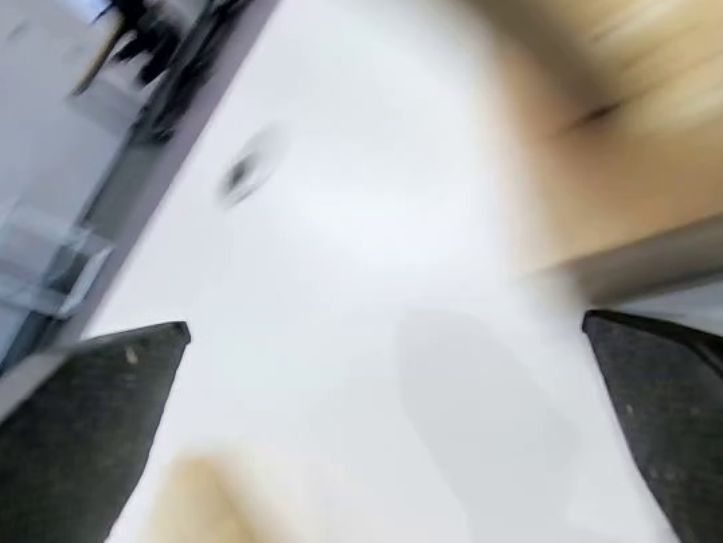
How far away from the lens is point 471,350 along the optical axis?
127mm

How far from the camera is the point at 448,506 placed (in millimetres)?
109

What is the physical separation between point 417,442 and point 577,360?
0.171 feet

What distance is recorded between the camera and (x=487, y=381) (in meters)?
0.120

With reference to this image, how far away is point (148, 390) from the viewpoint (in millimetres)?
78

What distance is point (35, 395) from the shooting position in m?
0.052

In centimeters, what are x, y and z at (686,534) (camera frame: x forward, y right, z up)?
(6.8, 5.7, -4.6)

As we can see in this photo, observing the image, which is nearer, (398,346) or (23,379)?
(23,379)

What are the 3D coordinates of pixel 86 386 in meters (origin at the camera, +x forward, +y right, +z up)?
(0.061, -0.043, -0.018)

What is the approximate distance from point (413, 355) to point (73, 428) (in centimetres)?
10.2

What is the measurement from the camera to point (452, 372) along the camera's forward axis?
0.128 m

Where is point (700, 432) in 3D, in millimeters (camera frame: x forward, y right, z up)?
(61, 52, -25)

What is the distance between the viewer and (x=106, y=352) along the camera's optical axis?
0.067 meters

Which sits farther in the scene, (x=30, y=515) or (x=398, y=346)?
(x=398, y=346)

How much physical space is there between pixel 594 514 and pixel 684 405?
44 mm

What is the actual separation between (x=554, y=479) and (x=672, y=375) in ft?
0.152

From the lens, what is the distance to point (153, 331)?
0.082 metres

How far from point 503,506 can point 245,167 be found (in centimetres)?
28.2

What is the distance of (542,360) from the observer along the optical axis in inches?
4.44

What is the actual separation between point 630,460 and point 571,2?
10.9cm

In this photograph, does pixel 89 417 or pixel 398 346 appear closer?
pixel 89 417
